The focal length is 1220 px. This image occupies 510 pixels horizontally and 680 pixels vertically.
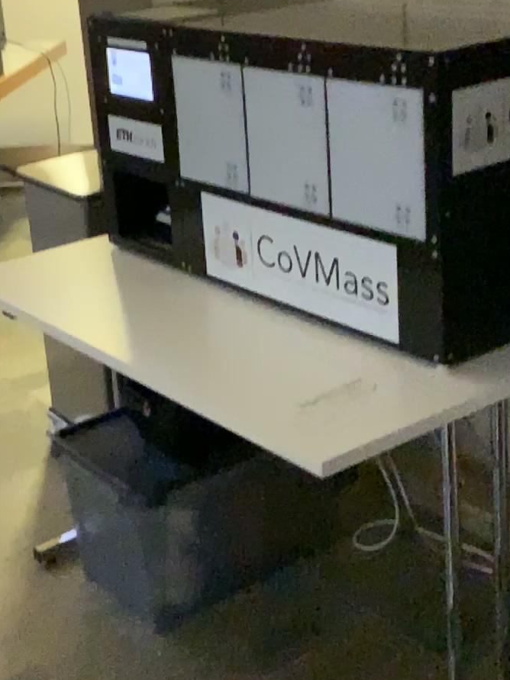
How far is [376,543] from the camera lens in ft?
9.40

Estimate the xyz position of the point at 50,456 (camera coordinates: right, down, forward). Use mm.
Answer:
(-463, 263, 2780)

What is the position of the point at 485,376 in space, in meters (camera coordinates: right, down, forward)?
(0.37, 0.06, 1.96)

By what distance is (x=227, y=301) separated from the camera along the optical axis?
2323mm

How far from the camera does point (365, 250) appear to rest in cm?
205

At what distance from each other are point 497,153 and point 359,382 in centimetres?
42

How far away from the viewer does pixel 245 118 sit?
7.29 feet

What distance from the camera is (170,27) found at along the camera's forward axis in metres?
2.32

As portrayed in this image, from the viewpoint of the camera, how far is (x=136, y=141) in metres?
2.54

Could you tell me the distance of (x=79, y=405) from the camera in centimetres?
299

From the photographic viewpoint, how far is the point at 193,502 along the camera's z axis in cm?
256

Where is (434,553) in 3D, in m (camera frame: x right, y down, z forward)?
(0.40, 0.48, 2.78)

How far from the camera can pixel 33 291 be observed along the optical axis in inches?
95.8
